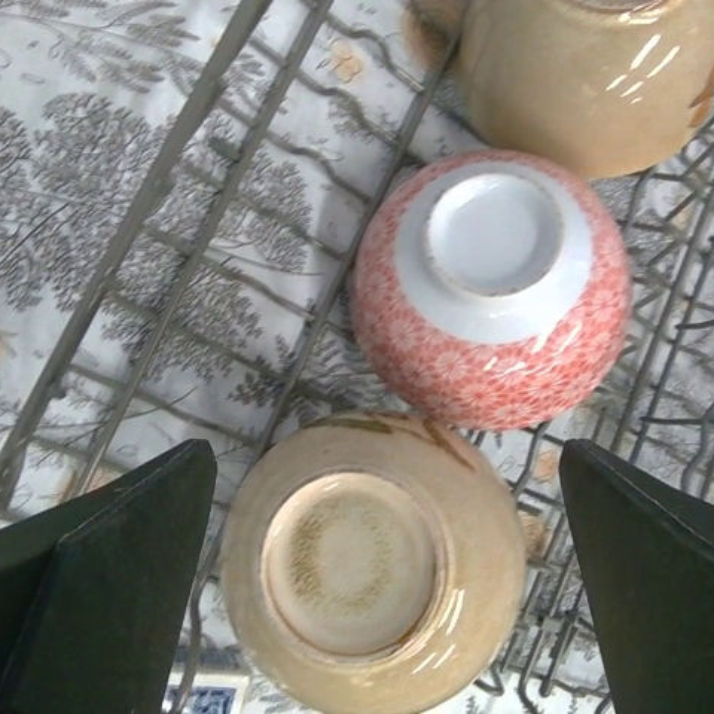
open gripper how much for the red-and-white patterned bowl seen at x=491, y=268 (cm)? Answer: 10.3 centimeters.
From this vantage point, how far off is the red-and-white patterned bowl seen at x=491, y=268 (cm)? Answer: 21.5 centimeters.
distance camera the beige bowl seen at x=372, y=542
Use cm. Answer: 19.8 centimeters.
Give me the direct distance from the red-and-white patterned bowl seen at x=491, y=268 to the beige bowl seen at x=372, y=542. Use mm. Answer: 97 millimeters.
